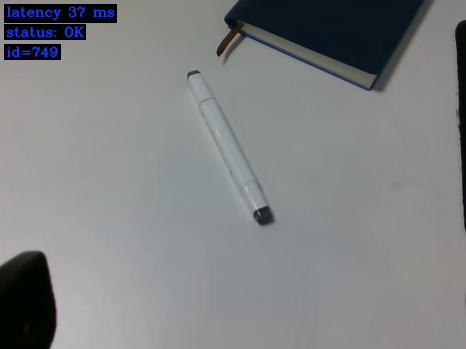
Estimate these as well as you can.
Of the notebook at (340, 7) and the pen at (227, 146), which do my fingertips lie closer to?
pen
